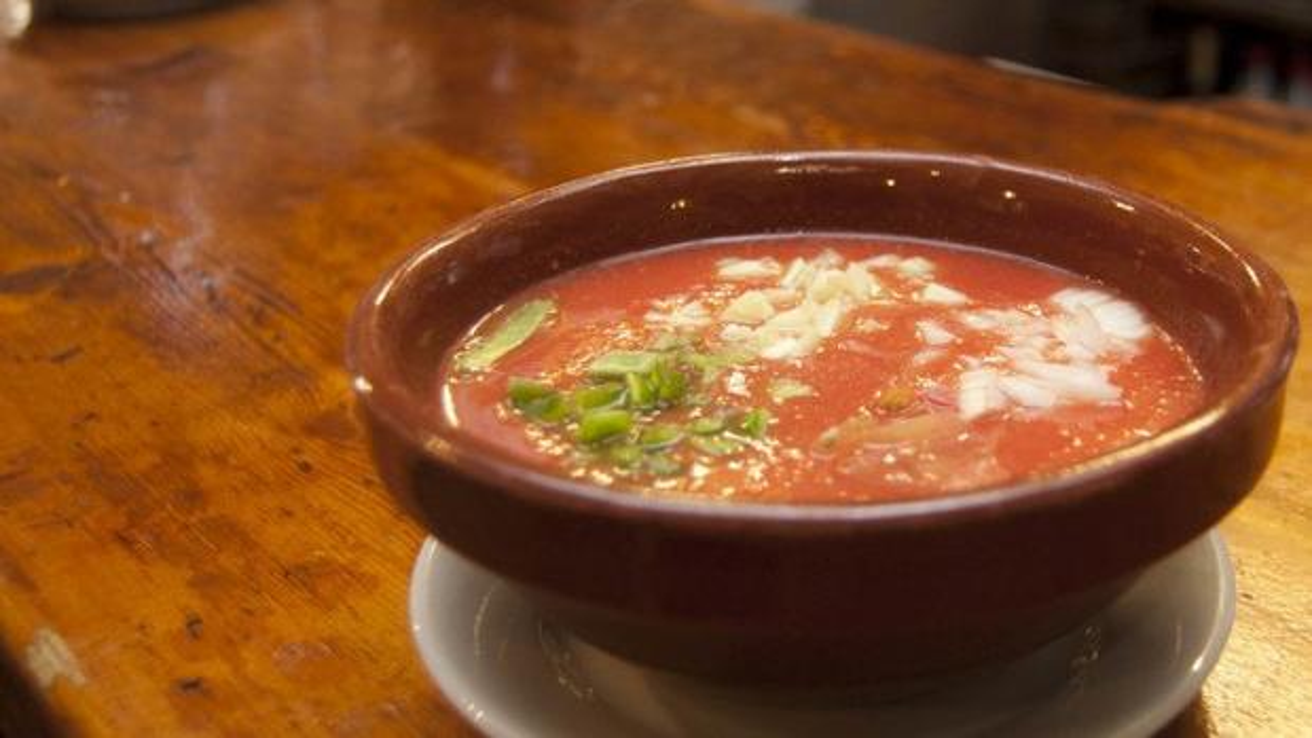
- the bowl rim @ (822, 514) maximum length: 158mm.
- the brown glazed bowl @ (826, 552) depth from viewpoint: 413mm.
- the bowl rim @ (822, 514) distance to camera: 412mm.
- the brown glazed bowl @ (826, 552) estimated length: 155mm.
